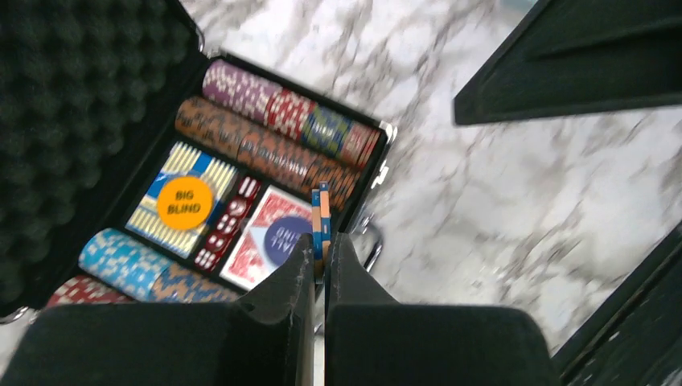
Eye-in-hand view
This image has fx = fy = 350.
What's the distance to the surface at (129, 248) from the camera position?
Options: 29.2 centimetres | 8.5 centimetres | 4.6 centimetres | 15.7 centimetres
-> 29.2 centimetres
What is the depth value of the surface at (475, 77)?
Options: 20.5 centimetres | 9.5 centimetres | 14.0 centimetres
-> 14.0 centimetres
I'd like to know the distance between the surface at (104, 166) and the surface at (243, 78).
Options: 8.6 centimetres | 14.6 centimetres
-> 14.6 centimetres
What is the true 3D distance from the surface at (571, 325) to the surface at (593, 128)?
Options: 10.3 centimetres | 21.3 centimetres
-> 21.3 centimetres
